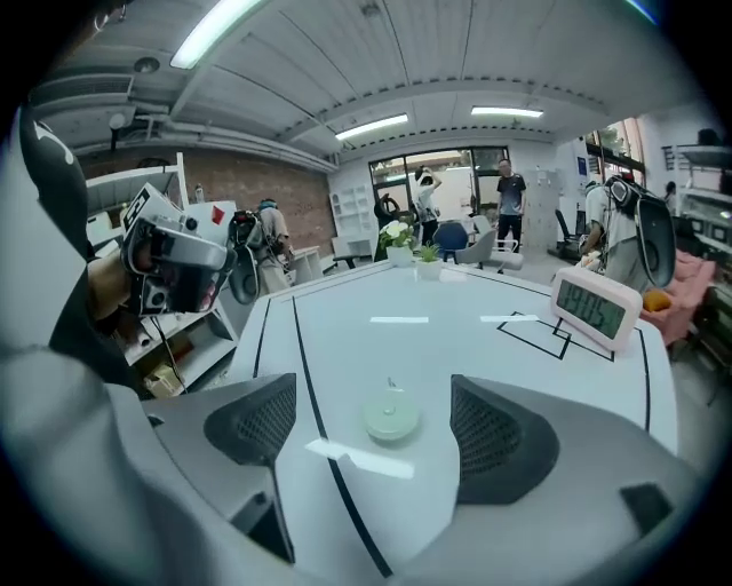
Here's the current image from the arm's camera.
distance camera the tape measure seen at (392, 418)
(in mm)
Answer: approximately 125 millimeters
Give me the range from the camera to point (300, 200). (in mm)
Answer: approximately 3222 millimeters
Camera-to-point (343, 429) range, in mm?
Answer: approximately 132 millimeters
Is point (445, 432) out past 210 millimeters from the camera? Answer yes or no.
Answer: no
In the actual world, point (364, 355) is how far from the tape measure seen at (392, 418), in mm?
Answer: approximately 103 millimeters
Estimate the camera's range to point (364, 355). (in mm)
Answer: approximately 222 millimeters
